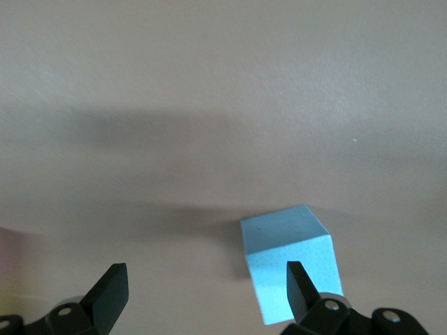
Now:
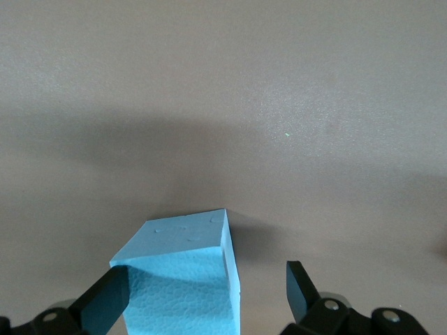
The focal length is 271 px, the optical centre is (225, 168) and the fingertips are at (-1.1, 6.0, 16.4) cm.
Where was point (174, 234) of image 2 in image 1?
[279, 229]
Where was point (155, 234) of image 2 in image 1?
[261, 231]
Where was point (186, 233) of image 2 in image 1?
[289, 227]
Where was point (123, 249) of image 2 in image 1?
[247, 245]
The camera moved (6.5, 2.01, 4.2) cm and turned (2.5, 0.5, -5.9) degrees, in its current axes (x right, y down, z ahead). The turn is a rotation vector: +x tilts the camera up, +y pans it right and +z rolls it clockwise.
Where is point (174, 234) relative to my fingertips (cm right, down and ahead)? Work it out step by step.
Match in image 1: (279, 229)
Lens distortion: small
With the camera's turn undone = (279, 229) rotated by (-2.5, -0.5, 5.9) degrees = (270, 247)
Parallax in x = 270 - 174 = 96 px
Pixels from centre = 270 - 225 = 45 px
Depth = (focal length × move right - pixels from centre × move ahead) / parallax = (271 × 6.5 - 45 × 4.2) / 96 = (1761.5 - 189) / 96 = 1572.5 / 96 = 16.4 cm
Right of the camera = (x - centre x) × depth / focal length = (174 - 225) × 16.4 / 271 = -3.1 cm
Down from the camera = (y - centre y) × depth / focal length = (234 - 168) × 16.4 / 271 = 4.0 cm
From the fingertips = (right, down, depth) - fingertips = (-3.1, 4.0, 16.4) - (-1.1, 6.0, 16.4) = (-2.0, -2.0, 0.0) cm
Is that point where the fingertips would close? no
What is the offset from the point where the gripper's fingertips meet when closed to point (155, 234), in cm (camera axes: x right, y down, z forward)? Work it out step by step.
Match in image 1: (261, 231)
Lens distortion: small
With the camera's turn undone = (261, 231) rotated by (-2.5, -0.5, 5.9) degrees = (252, 247)
Parallax in x = 252 - 155 = 97 px
Pixels from centre = 252 - 225 = 27 px
Depth = (focal length × move right - pixels from centre × move ahead) / parallax = (271 × 6.5 - 27 × 4.2) / 97 = (1761.5 - 113.4) / 97 = 1648.1 / 97 = 17.0 cm
Right of the camera = (x - centre x) × depth / focal length = (155 - 225) × 17.0 / 271 = -4.4 cm
Down from the camera = (y - centre y) × depth / focal length = (234 - 168) × 17.0 / 271 = 4.1 cm
From the fingertips = (right, down, depth) - fingertips = (-4.4, 4.1, 17.0) - (-1.1, 6.0, 16.4) = (-3.3, -1.9, 0.6) cm
Is that point where the fingertips would close? maybe
